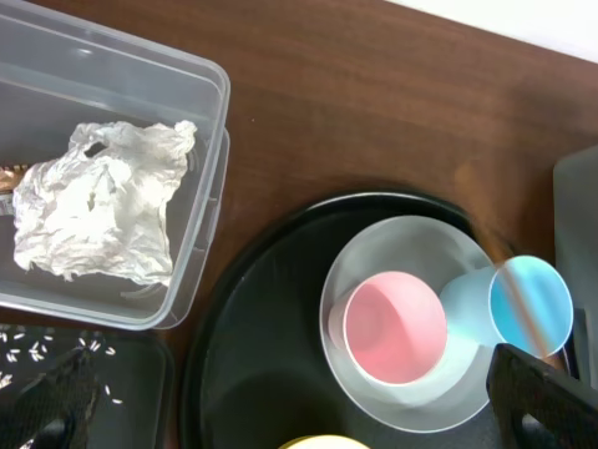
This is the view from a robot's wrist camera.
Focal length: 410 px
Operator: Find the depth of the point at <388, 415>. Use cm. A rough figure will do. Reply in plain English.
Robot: From the lens, the point at <388, 415> is about 34 centimeters away.
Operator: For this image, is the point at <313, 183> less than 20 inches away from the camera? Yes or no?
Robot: yes
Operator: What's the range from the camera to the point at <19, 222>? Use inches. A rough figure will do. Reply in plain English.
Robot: The distance from the camera to the point at <19, 222> is 11 inches.
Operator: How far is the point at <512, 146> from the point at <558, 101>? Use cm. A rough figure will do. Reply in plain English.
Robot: The actual distance between the point at <512, 146> and the point at <558, 101> is close to 10 centimeters.
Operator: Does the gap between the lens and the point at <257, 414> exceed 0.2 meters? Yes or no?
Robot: yes
